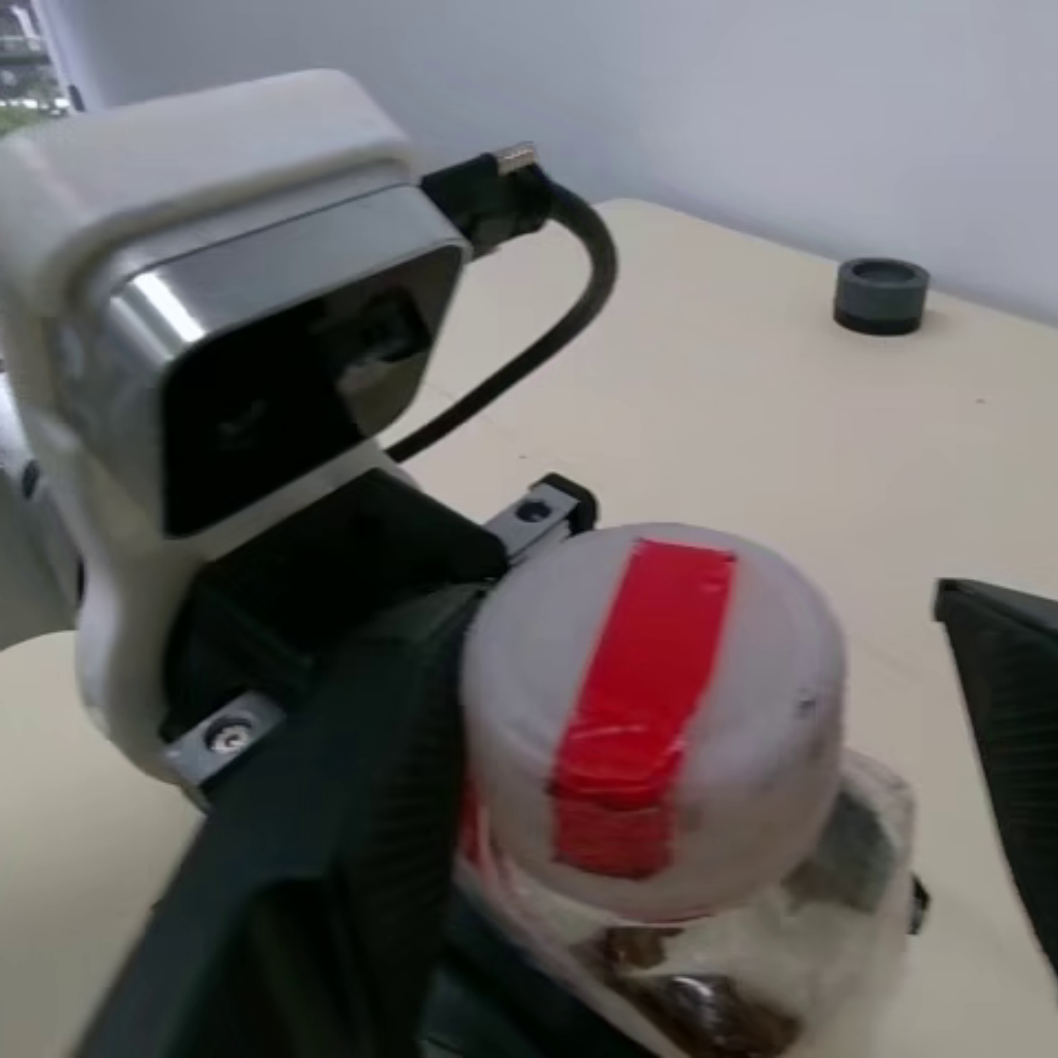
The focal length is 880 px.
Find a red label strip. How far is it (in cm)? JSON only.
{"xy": [646, 682], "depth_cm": 8.6}
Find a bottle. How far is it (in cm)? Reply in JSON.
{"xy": [679, 838], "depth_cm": 8.1}
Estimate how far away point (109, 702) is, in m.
0.142
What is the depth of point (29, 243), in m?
0.087
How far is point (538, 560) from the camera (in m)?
0.102
